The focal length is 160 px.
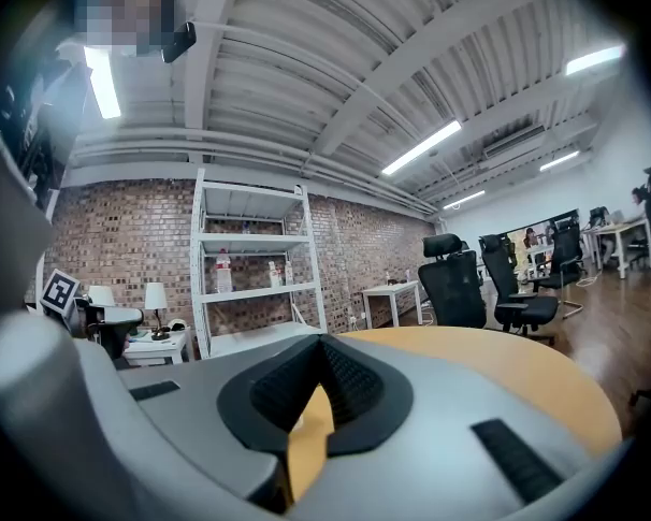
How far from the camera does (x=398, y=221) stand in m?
3.44

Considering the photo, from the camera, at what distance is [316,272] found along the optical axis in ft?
4.59

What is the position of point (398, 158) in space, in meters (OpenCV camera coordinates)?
(0.909, -1.271, 1.724)

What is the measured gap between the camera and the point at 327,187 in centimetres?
240.9

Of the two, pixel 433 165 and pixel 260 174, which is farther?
pixel 433 165

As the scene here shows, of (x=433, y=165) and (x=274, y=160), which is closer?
(x=274, y=160)

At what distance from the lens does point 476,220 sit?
3433mm

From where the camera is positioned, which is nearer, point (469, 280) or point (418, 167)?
point (469, 280)

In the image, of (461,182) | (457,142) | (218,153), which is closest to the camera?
(218,153)

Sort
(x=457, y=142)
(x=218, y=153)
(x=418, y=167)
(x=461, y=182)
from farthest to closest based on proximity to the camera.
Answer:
(x=461, y=182), (x=418, y=167), (x=457, y=142), (x=218, y=153)

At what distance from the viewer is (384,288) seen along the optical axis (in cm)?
233.9

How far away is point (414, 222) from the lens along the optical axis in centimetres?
392.1

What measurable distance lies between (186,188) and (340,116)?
1.89 meters

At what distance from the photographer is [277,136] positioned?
1.71 metres

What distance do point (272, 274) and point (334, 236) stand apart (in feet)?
4.40

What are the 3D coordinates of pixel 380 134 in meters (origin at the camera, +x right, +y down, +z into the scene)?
(0.786, -1.775, 1.878)

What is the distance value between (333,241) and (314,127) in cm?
155.5

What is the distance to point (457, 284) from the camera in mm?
990

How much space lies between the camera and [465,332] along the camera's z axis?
46.3 cm

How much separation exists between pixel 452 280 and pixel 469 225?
13.846ft

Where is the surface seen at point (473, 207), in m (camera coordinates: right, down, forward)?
(4.115, -1.430, 3.468)

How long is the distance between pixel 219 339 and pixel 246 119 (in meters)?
2.28

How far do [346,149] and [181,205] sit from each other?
7.454 ft
